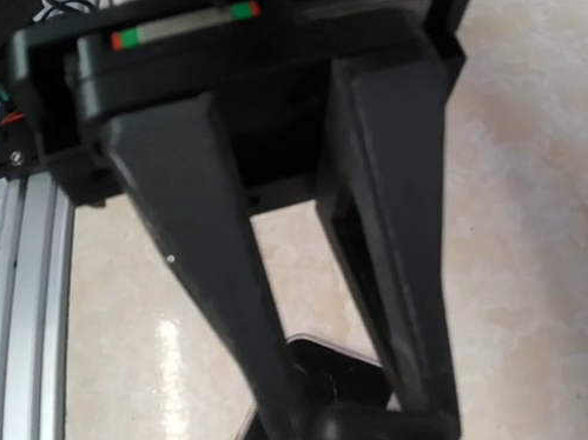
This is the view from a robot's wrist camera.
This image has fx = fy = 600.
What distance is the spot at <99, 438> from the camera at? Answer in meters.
0.350
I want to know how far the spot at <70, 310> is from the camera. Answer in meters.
0.403
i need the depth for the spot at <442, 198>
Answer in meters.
0.108
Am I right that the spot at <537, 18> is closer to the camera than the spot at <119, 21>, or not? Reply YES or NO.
NO
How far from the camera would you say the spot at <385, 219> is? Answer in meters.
0.106
